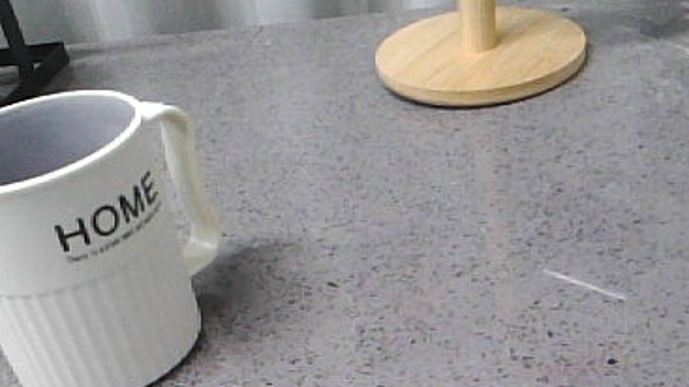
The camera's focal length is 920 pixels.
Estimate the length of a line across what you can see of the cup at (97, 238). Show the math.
Physical size: about 11.8 cm
Endpoints: (23, 102), (168, 369)
Apparent size = sqrt((168 - 23)^2 + (369 - 102)^2) = 304 px
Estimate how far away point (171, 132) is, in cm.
37.7
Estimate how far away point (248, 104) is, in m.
0.584
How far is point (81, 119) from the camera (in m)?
0.362
